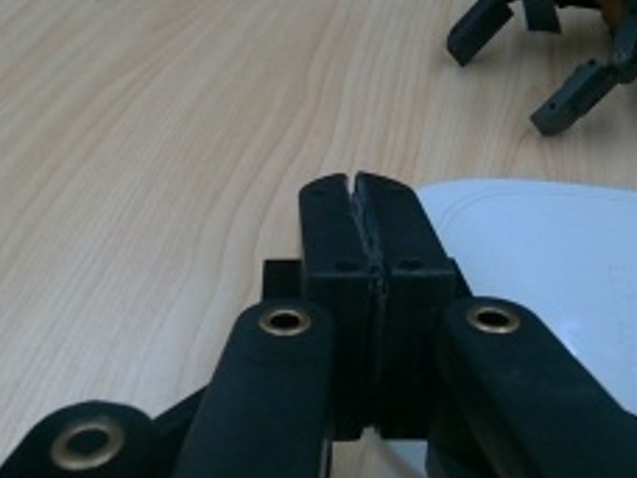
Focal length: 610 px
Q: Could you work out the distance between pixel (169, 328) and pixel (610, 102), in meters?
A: Approximately 0.273m.
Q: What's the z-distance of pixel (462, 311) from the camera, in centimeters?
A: Approximately 8.0cm.
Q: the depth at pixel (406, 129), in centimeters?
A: Approximately 32.5cm.
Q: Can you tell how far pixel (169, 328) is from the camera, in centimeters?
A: Approximately 24.4cm.
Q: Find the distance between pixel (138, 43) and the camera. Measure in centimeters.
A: Approximately 37.6cm.
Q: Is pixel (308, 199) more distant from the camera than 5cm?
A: Yep.
